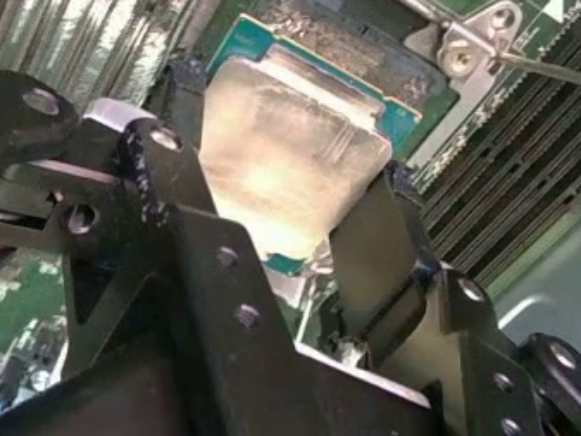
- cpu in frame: Yes.
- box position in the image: Box not visible.
